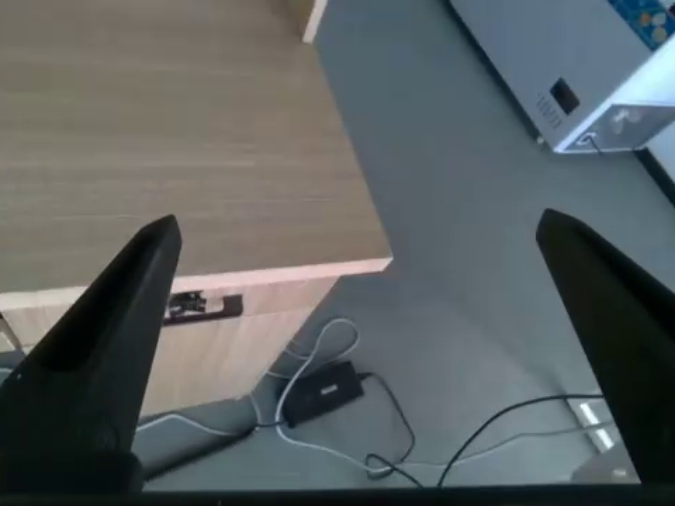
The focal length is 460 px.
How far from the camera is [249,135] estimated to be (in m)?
0.50

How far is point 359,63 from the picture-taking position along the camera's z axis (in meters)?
1.96

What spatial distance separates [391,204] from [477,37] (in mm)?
1223

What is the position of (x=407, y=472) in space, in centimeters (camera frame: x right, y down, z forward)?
(17.2, 54.6, 114.0)

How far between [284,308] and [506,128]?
73.64 inches

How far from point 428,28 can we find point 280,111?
82.45 inches

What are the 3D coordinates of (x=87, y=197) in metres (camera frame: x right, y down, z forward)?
(-0.219, -0.049, 0.393)

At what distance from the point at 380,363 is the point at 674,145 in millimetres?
1885

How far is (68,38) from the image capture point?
484mm

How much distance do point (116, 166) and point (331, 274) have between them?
231 millimetres

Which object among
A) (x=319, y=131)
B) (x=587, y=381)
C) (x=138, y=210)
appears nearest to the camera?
(x=138, y=210)

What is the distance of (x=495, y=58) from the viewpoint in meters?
2.19

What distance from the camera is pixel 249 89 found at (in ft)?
1.76

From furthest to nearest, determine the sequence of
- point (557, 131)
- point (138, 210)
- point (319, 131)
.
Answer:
point (557, 131)
point (319, 131)
point (138, 210)

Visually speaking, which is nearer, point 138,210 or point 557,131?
point 138,210

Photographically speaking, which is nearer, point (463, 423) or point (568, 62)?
point (463, 423)

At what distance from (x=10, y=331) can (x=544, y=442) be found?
137.0 centimetres

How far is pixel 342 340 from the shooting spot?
1.27 meters

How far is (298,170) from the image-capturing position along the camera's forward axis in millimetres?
500

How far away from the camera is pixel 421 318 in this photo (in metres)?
1.40

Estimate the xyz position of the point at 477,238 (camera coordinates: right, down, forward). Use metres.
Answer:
(0.501, -0.053, 1.662)

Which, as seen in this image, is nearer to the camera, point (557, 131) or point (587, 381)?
point (587, 381)

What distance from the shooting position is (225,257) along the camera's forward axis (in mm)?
409
